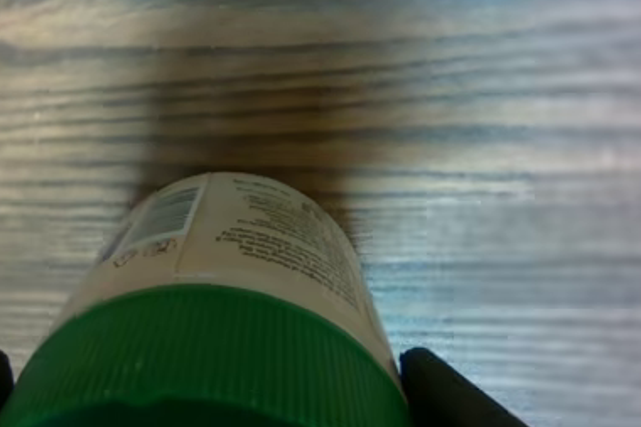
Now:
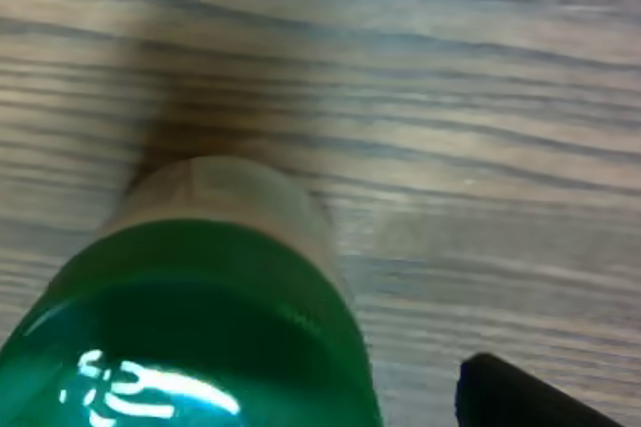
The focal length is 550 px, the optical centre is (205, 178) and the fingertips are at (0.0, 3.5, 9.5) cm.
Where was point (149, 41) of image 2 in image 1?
[192, 47]
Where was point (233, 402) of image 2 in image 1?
out of view
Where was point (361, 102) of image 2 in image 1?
[449, 79]
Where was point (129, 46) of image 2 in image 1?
[170, 57]
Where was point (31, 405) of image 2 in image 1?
out of view
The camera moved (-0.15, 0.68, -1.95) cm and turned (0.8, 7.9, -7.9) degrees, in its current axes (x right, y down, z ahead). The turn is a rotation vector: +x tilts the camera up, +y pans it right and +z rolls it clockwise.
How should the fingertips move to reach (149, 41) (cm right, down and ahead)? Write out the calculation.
Match in image 1: (192, 47)
Lens distortion: small
Corrected for the turn = (192, 47) rotated by (-0.8, -7.9, 7.9) degrees = (134, 48)
Shift in x = 134 − 149 = -15 px
Pixels from centre = 134 − 205 = -71 px
Depth = (focal length × move right − pixels from centre × move ahead) ÷ shift = (550 × (-0.15) − (-71) × (-1.95)) ÷ (-15) = (-82.5 − 138.45) ÷ (-15) = -220.95 ÷ (-15) = 14.7 cm
Right of the camera = (x − centre x) × depth ÷ focal length = (149 − 205) × 14.7 ÷ 550 = -1.5 cm
Down from the camera = (y − centre y) × depth ÷ focal length = (41 − 178) × 14.7 ÷ 550 = -3.7 cm
From the fingertips = (right, down, depth) − fingertips = (-1.5, -3.7, 14.7) − (0.0, 3.5, 9.5) = (-1.5, -7.2, 5.2) cm
Is that point where the fingertips would close? no
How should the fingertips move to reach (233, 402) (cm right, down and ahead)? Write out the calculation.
Match in image 1: out of view, so can't triangulate
Depth by eye ≈ 7.7 cm
Right of the camera = (x − centre x) × depth ÷ focal length = (233 − 205) × 7.7 ÷ 550 = 0.4 cm
Down from the camera = (y − centre y) × depth ÷ focal length = (402 − 178) × 7.7 ÷ 550 = 3.1 cm
From the fingertips = (right, down, depth) − fingertips = (0.4, 3.1, 7.7) − (0.0, 3.5, 9.5) = (0.4, -0.4, -1.8) cm
Is that point where the fingertips would close? maybe
